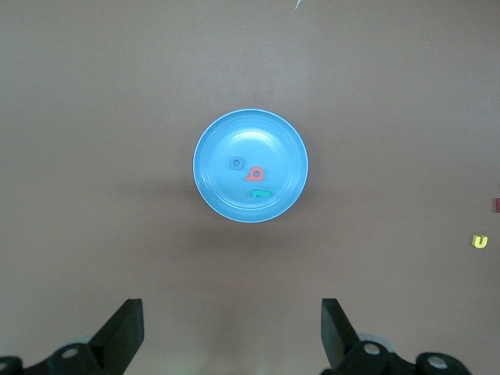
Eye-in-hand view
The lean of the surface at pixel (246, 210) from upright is 56 degrees.
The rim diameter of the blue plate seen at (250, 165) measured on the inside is 0.186 metres.
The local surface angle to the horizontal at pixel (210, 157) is 20 degrees.
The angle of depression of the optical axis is 78 degrees.
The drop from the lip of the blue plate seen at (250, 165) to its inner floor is 0.020 metres.
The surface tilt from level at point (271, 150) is 3 degrees.
